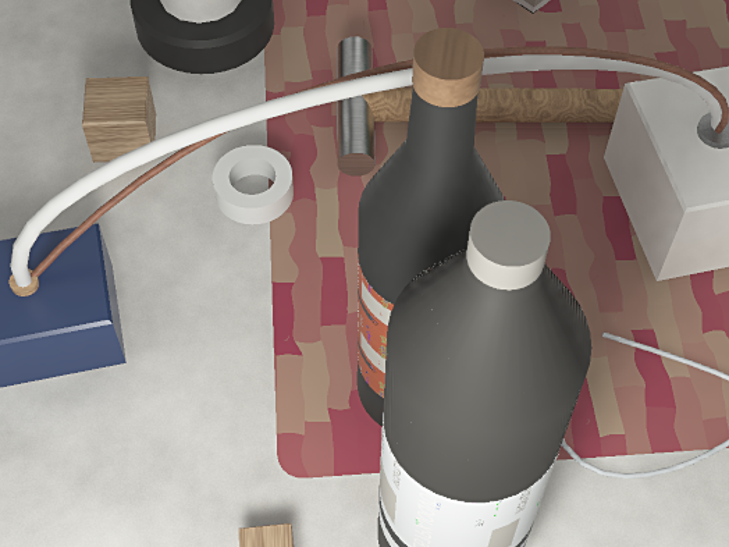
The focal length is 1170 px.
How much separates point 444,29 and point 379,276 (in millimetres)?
142

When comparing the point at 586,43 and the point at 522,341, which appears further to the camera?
the point at 586,43

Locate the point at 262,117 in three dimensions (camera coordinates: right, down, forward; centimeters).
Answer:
(-5.6, -8.5, 64.3)

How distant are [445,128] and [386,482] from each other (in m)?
0.189

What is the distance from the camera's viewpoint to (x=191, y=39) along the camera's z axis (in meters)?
0.857

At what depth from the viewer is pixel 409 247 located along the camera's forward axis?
0.562 m

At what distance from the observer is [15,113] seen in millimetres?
863

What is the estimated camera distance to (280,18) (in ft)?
3.011

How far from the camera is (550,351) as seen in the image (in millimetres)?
462

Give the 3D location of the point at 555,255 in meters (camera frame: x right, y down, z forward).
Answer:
(0.132, -0.013, 0.800)

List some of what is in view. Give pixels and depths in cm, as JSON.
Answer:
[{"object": "bottle", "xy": [476, 407], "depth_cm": 46.7}]

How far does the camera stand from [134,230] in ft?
2.651

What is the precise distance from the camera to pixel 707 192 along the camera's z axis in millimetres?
725

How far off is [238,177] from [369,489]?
25.1 cm

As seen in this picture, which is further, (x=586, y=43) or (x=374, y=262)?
(x=586, y=43)

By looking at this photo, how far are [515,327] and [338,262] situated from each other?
356 mm

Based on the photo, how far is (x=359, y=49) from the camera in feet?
2.841
